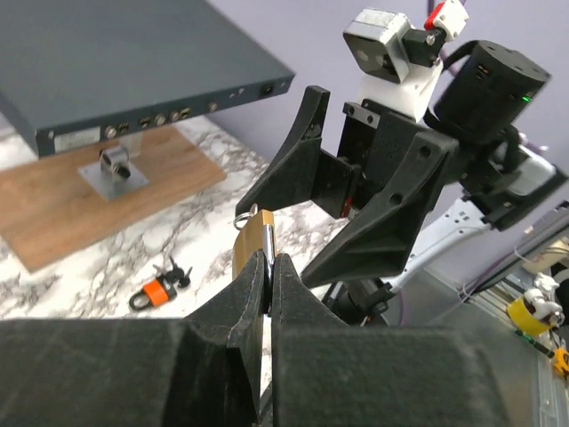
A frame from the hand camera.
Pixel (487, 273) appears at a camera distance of 82.3 centimeters.
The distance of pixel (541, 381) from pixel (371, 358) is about 101.9 centimeters.
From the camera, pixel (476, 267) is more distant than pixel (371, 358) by 81.5 centimeters.
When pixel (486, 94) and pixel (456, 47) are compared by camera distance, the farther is pixel (456, 47).
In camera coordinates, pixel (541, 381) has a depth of 79.0 centimeters.
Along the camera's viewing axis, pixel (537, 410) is 73.3 centimeters out.
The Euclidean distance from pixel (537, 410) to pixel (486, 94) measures 79.4 centimeters.
